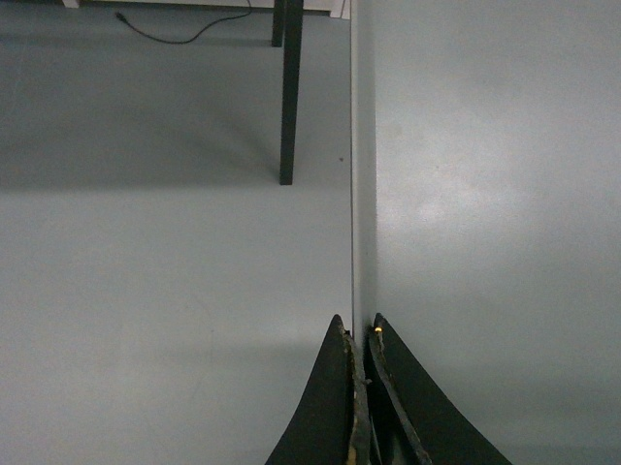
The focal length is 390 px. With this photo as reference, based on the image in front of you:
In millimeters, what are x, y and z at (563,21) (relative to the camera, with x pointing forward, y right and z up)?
(136, 83, 76)

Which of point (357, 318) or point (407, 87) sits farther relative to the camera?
point (407, 87)

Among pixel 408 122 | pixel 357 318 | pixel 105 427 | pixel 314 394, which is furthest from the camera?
pixel 105 427

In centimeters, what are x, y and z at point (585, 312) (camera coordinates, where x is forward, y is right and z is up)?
(11.2, 7.5, -2.1)

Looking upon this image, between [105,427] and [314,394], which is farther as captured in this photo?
[105,427]

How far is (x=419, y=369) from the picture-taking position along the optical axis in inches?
2.98

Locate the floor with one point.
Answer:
(146, 291)

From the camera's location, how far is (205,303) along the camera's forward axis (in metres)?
0.959

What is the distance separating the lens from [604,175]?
0.399ft

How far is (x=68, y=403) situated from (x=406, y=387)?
3.343 ft

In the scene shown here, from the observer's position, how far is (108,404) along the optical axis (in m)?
0.851

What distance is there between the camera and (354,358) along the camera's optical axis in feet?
0.270

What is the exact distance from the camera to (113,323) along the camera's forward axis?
926 mm

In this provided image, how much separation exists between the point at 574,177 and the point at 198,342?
919 mm

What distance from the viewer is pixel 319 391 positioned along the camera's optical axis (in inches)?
2.81

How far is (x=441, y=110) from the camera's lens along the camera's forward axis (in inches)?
4.79

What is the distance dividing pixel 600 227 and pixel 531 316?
37 mm
